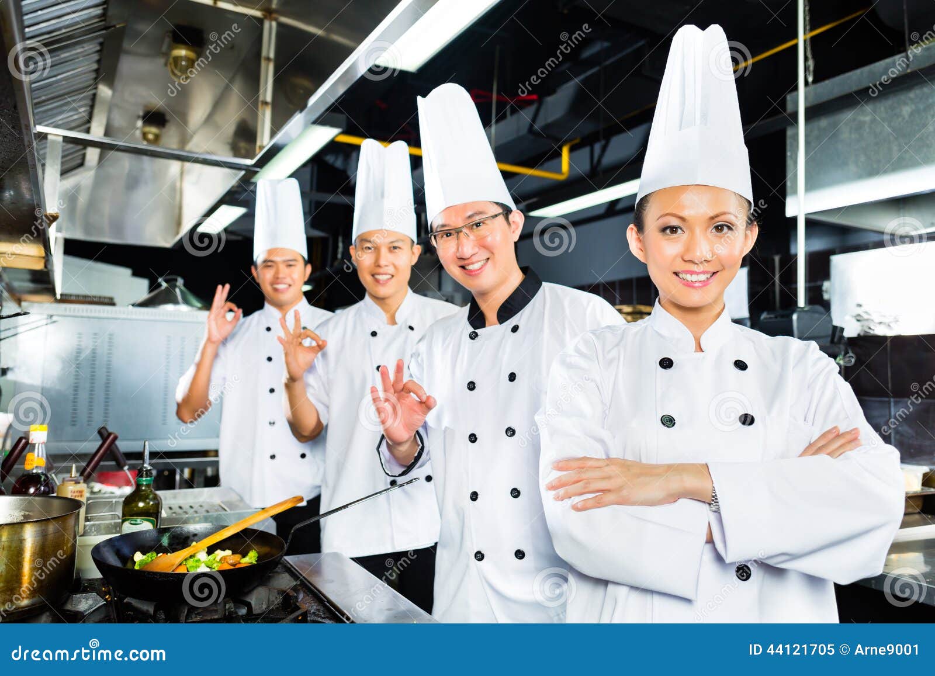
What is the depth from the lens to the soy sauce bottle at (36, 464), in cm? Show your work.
Edge pixels: (33, 424), (33, 495)
Physical size parallel to the image plane ≈ 17.7 cm
Size in the image = 495 - 424 = 71 px
Focal length ≈ 660 px
Distance = focal length · physical size / size in the image = 660 · 17.7 / 71 = 164.5 cm
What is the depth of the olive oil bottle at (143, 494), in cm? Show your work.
Edge pixels: (144, 441), (141, 530)
Physical size parallel to the image plane ≈ 23.8 cm
Size in the image = √((144 - 141)² + (530 - 441)²) = 89 px
Distance = focal length · physical size / size in the image = 660 · 23.8 / 89 = 176.5 cm
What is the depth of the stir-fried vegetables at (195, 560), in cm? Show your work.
Edge pixels: (131, 563), (257, 559)
Physical size parallel to the image plane ≈ 25.7 cm
Size in the image = √((257 - 131)² + (563 - 559)²) = 126 px
Distance = focal length · physical size / size in the image = 660 · 25.7 / 126 = 134.6 cm
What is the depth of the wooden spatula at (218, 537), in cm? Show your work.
Edge pixels: (146, 570), (303, 500)
Physical size parallel to the image plane ≈ 36.8 cm
Size in the image = √((303 - 146)² + (570 - 500)²) = 172 px
Distance = focal length · physical size / size in the image = 660 · 36.8 / 172 = 141.2 cm
